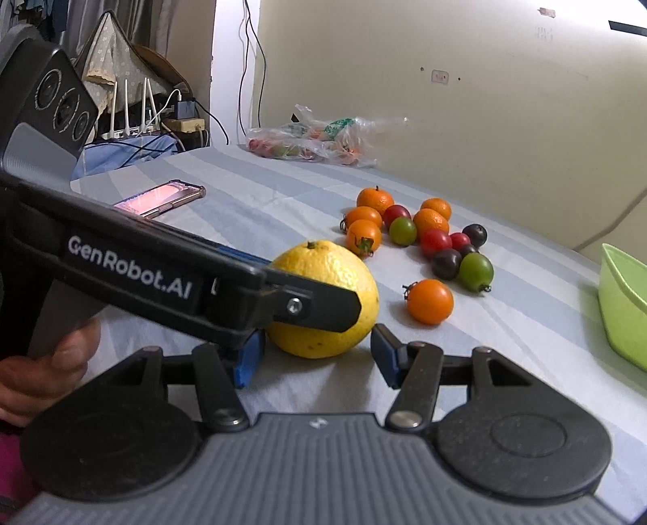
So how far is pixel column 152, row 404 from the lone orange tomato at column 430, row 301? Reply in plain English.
Taking depth into account, pixel column 152, row 404 and the lone orange tomato at column 430, row 301 are 158 mm apart.

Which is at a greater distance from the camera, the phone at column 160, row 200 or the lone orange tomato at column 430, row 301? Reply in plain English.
Of the phone at column 160, row 200 and the lone orange tomato at column 430, row 301, the camera is farther from the phone.

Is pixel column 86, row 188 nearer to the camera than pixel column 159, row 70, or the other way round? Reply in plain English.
Looking at pixel column 159, row 70 and pixel column 86, row 188, the camera sits closer to pixel column 86, row 188.

